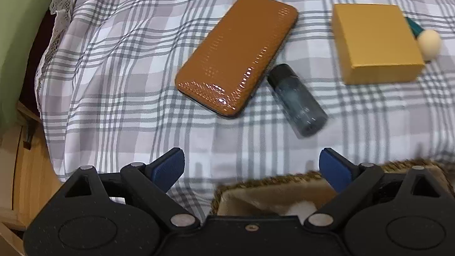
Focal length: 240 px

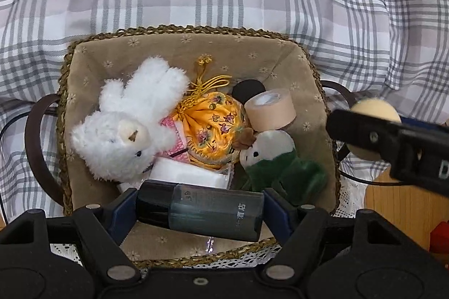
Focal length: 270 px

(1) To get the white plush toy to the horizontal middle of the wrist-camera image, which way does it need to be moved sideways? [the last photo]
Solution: right
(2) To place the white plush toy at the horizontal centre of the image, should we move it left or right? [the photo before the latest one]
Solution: left
